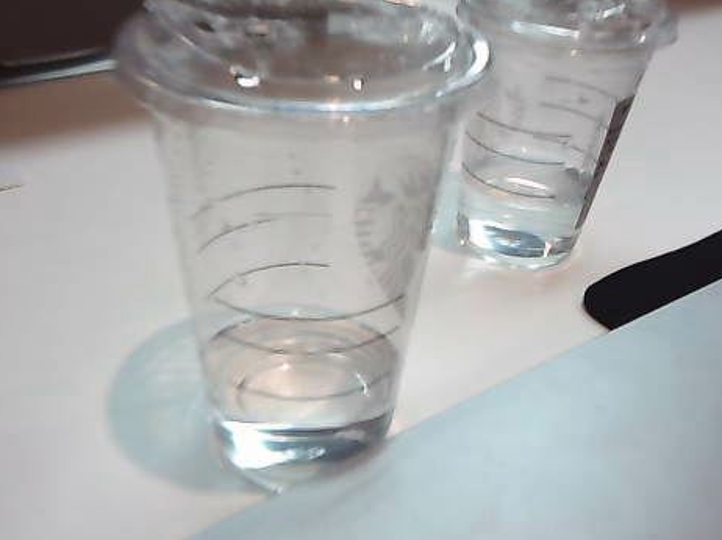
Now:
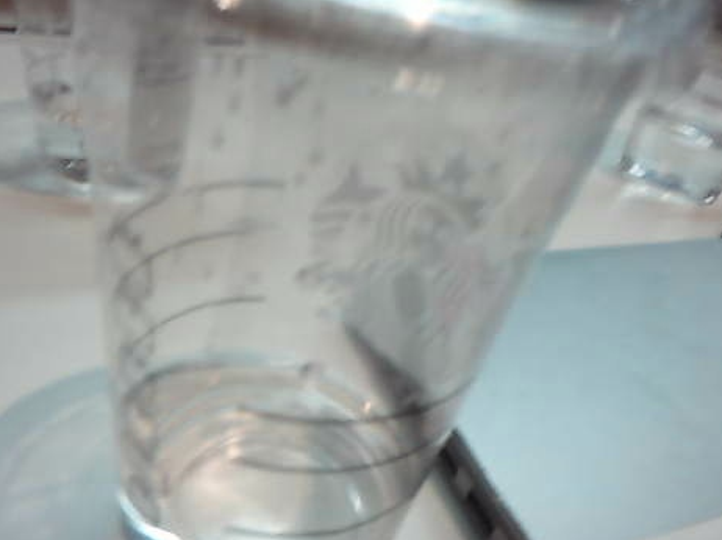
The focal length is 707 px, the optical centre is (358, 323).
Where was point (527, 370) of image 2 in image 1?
out of view
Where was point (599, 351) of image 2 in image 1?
out of view
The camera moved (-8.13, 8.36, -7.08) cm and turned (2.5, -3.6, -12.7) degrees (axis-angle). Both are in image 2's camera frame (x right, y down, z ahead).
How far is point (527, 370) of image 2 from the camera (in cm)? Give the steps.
In image 1: out of view, so can't triangulate
Depth ≈ 23.9 cm
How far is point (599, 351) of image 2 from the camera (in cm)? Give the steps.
In image 1: out of view, so can't triangulate
Depth ≈ 25.5 cm
